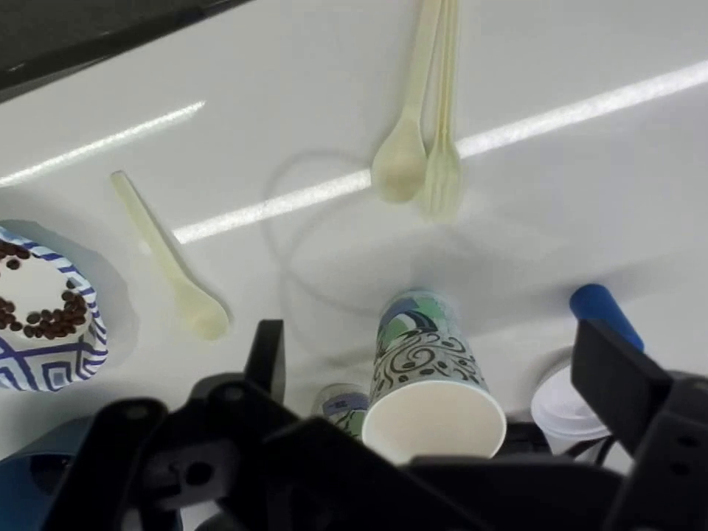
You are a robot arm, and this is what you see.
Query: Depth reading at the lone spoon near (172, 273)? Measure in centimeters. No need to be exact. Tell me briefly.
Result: Maybe 40 cm.
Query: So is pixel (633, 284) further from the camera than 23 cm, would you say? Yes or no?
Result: Yes.
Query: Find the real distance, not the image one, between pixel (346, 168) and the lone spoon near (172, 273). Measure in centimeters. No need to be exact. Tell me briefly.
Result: It comes to 16 cm.
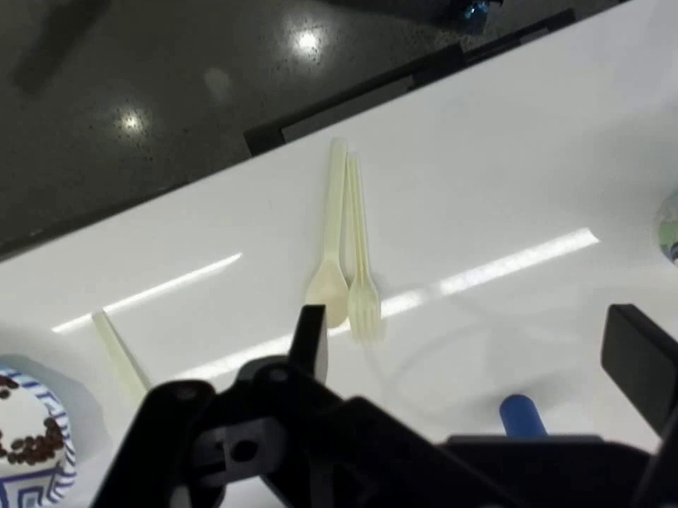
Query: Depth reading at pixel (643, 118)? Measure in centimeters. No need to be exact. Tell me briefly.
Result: Maybe 36 cm.
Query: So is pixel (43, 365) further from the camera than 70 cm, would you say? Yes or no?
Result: No.
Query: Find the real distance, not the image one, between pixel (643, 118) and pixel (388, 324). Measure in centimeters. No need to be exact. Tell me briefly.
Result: It comes to 24 cm.
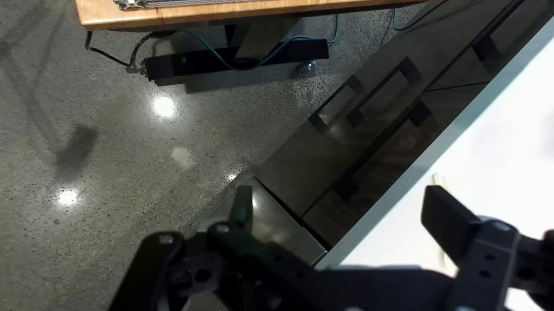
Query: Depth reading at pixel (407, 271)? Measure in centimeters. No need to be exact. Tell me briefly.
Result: Maybe 10 cm.
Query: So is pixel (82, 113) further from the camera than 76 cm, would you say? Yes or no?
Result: Yes.
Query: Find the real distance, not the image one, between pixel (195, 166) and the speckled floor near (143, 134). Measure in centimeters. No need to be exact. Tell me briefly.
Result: It comes to 23 cm.
